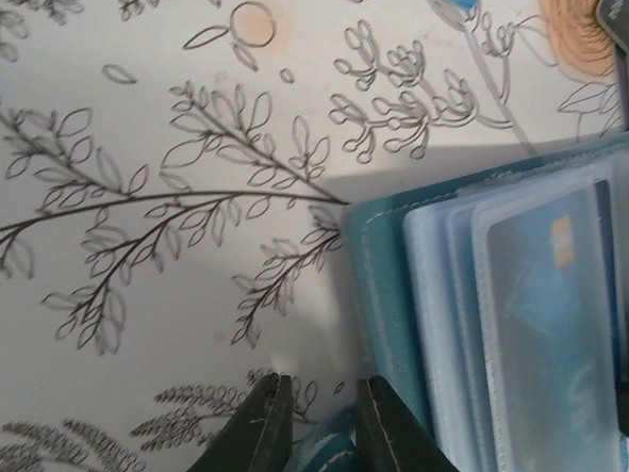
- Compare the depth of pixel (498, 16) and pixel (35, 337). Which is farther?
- pixel (498, 16)
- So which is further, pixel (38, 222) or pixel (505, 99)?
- pixel (505, 99)
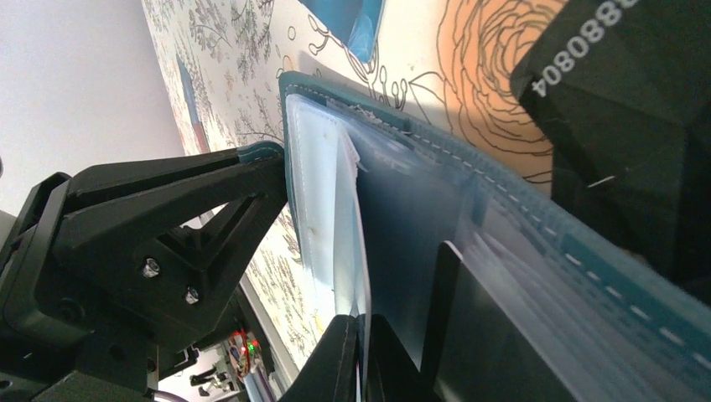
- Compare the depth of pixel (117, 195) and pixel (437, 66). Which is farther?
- pixel (117, 195)
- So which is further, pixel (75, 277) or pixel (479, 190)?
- pixel (75, 277)
